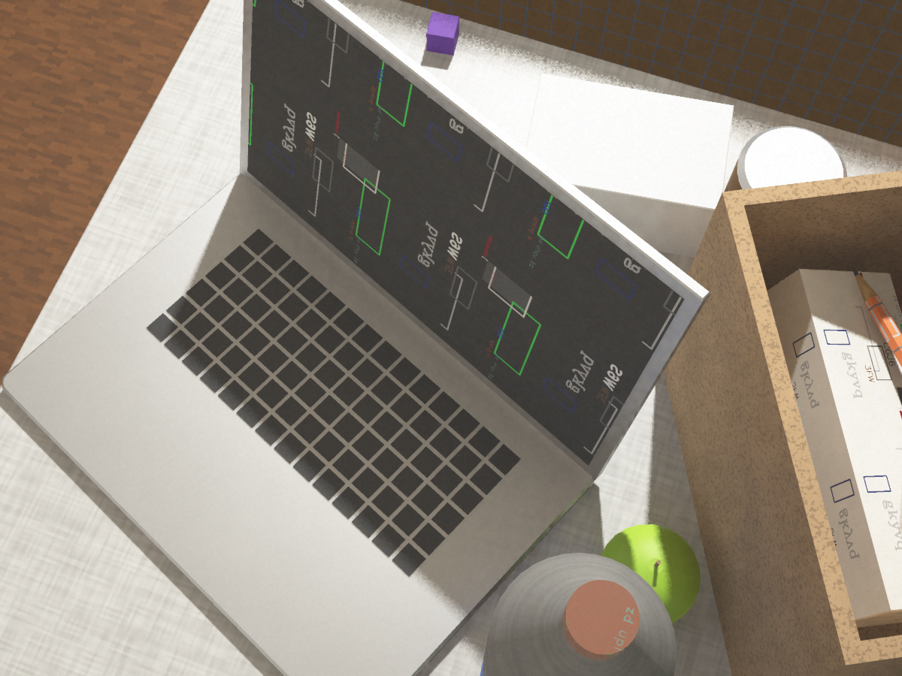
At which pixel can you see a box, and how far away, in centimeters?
[850, 424], 67.0 centimeters

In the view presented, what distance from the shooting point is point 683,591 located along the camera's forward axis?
2.434ft

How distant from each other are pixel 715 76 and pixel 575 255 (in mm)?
867

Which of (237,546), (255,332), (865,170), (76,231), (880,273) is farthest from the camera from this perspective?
(76,231)

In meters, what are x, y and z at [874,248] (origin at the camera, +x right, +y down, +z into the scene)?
(0.263, -0.056, 0.738)

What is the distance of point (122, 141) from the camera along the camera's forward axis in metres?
1.963

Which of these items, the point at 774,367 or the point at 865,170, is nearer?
the point at 774,367

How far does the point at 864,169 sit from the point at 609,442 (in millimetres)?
332

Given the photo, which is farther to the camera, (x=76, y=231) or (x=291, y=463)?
(x=76, y=231)

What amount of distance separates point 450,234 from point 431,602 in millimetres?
241

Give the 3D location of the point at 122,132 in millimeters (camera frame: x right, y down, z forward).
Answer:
(-546, -341, 1969)

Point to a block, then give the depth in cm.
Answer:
(443, 33), 94.6 cm

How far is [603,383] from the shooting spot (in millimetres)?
740

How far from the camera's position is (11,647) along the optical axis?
0.779m

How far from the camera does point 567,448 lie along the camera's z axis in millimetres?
814

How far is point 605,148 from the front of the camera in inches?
33.24

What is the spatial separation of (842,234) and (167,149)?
0.514 meters

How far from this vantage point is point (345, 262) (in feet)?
2.877

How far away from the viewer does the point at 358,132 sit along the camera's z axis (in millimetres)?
764
